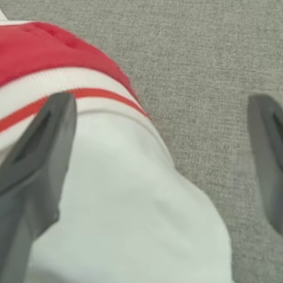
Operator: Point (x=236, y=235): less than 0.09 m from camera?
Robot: No.
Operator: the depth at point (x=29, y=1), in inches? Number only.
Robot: 9.7
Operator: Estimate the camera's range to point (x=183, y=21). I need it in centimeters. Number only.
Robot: 22.4
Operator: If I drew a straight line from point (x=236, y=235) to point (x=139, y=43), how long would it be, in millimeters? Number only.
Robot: 106
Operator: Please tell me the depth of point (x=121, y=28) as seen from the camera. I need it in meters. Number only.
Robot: 0.223
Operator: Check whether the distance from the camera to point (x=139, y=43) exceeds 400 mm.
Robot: No.
